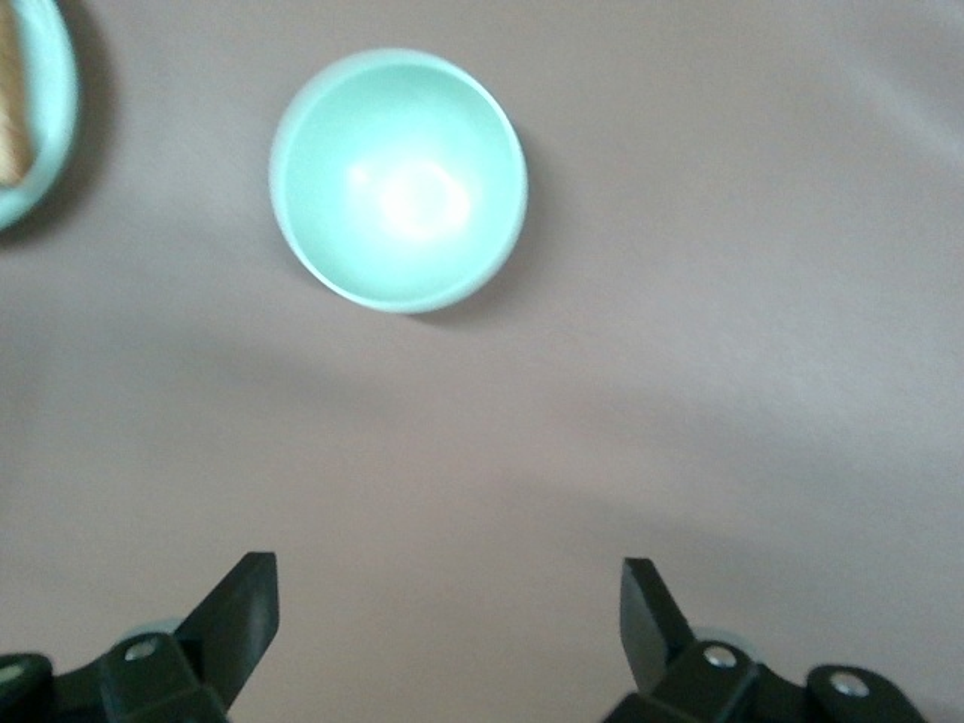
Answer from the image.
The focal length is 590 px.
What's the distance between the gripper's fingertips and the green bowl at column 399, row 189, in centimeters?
The gap is 26.3 centimeters.
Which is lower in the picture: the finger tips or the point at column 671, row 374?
The finger tips are lower in the picture.
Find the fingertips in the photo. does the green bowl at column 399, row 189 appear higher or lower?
In the photo, the green bowl at column 399, row 189 appears higher than the fingertips.
